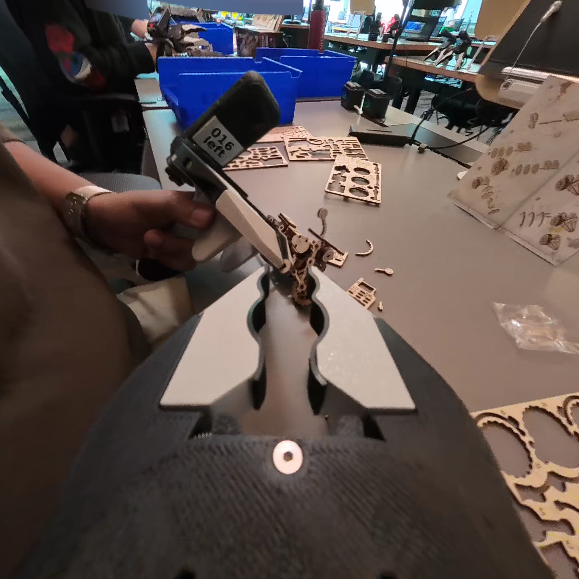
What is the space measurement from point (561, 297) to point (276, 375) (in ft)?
1.09

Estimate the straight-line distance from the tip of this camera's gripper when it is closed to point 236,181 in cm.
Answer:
32.4

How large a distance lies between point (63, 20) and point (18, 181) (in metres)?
0.97

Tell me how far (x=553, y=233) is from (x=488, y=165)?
0.413ft

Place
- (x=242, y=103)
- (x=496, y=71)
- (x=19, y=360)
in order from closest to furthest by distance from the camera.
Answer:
(x=19, y=360)
(x=242, y=103)
(x=496, y=71)

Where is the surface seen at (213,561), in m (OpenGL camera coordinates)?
(-0.012, -0.042, -0.038)

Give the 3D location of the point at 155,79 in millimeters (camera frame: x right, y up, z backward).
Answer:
(-494, 772, -893)

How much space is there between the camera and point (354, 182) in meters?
0.43

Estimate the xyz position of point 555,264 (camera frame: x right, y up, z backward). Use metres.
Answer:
(0.337, 0.032, -0.308)

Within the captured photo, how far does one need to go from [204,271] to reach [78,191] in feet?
0.41

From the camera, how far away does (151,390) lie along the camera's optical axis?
6.7 centimetres

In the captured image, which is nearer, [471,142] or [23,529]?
[23,529]

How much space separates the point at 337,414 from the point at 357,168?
0.49 metres

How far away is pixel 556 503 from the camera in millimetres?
154

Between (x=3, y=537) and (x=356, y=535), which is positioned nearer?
(x=356, y=535)

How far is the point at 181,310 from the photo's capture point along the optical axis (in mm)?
315

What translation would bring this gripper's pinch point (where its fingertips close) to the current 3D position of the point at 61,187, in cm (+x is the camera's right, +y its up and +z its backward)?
(-20.4, 7.7, -6.5)

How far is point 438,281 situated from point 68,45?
1187mm

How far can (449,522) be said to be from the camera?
42 millimetres

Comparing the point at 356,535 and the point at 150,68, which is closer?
the point at 356,535

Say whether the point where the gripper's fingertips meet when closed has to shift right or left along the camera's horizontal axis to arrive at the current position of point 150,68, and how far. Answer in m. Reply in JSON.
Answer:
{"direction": "left", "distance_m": 0.511}

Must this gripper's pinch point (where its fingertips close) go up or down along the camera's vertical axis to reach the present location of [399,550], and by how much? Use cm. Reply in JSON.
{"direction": "down", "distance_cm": 5.6}

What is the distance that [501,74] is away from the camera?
36.5cm

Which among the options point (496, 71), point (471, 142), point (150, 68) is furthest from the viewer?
point (150, 68)

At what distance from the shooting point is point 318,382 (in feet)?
0.23

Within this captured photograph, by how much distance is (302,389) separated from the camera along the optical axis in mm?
193

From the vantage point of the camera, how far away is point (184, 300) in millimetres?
328
